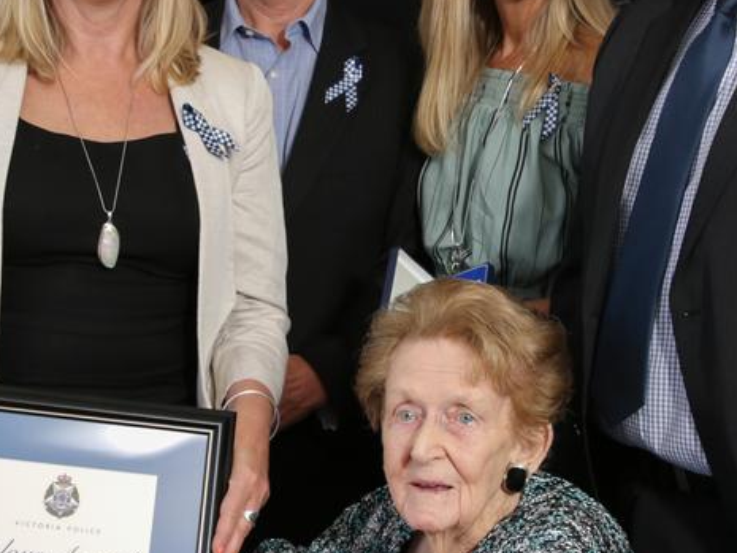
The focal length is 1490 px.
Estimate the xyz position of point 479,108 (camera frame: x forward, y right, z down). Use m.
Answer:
(2.66, 0.20, -0.30)

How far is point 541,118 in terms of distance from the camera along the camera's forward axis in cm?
258

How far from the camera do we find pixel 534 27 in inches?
106

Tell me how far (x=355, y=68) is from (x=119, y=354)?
0.85m

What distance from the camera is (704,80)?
2.06 metres

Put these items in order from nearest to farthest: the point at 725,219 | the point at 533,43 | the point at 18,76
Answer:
the point at 725,219, the point at 18,76, the point at 533,43

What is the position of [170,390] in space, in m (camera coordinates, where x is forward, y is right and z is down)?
(2.37, -0.32, 0.18)

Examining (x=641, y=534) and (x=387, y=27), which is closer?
(x=641, y=534)

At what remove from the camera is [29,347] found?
2.26 metres

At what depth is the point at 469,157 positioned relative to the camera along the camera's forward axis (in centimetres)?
265

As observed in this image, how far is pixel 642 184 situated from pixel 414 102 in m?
0.86

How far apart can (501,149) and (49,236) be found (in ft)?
2.67

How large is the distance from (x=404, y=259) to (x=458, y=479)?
0.55m

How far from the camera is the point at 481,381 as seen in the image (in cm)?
194

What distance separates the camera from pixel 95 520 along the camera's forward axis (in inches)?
77.0

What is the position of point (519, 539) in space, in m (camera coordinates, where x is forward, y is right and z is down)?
(1.83, 0.18, 0.32)

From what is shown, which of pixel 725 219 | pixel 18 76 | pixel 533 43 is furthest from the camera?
pixel 533 43

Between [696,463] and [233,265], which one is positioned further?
[233,265]

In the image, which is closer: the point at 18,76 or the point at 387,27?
the point at 18,76

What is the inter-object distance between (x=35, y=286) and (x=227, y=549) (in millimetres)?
534

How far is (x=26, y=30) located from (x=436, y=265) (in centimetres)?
86

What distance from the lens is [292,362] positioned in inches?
109

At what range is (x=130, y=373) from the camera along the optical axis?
2314mm
